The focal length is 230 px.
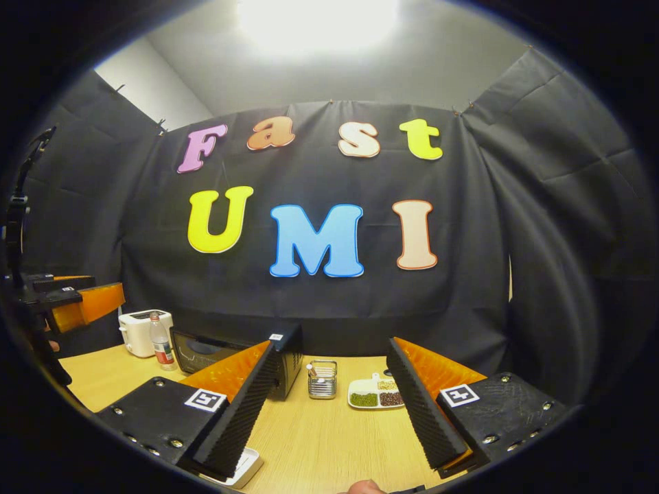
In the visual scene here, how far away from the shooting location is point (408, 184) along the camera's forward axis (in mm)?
847

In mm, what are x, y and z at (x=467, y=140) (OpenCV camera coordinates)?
(732, -645, 877)

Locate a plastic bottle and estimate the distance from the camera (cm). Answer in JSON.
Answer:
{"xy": [162, 348], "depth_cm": 41.7}

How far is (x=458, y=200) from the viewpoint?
822 mm

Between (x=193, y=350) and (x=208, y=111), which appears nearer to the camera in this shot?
(x=193, y=350)

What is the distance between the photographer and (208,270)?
79.7cm

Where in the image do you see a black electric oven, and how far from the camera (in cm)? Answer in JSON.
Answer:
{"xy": [228, 349], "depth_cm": 40.5}

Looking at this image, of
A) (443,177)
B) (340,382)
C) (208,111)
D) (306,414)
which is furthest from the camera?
(208,111)

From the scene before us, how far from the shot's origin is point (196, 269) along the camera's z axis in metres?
0.797

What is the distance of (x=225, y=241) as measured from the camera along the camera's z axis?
0.809m

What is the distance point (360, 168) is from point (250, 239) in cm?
55.9

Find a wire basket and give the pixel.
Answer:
(322,379)

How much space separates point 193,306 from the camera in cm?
76.9

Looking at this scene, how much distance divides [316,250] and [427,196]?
520 mm

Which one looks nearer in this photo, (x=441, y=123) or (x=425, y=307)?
(x=425, y=307)

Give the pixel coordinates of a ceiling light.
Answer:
(318, 17)

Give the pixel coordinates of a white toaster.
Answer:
(136, 333)

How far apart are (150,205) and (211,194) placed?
1.267ft

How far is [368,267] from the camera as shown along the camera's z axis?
2.566ft

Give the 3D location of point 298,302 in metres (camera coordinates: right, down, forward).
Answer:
(-0.110, 0.228, 0.765)

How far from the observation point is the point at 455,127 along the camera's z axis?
3.040ft

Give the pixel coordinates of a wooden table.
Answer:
(325,440)

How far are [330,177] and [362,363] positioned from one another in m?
0.802
